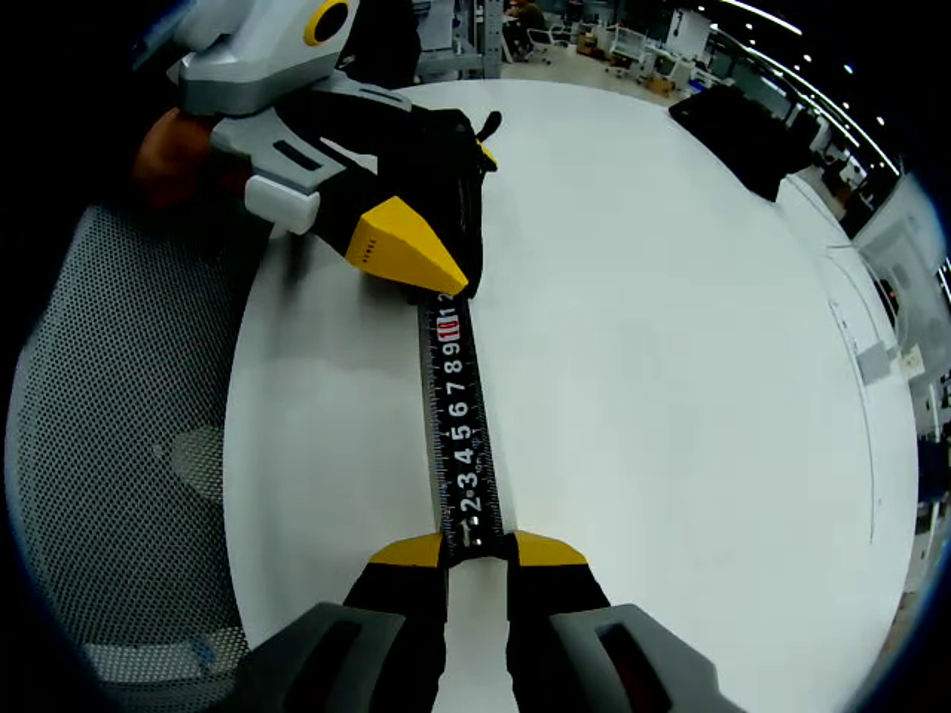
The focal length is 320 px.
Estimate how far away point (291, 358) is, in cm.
14.9
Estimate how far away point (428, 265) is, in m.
0.114
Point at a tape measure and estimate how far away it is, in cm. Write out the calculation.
Pixel: (456, 431)
Edge pixels: (426, 432), (486, 423)
Size in the image = sqrt((486 - 426)^2 + (432 - 423)^2) = 61 px
Actual size: about 2.4 cm
Depth = focal length * actual size / size in the image = 320 * 2.4 / 61 = 12.6 cm
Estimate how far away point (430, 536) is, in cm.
9.6
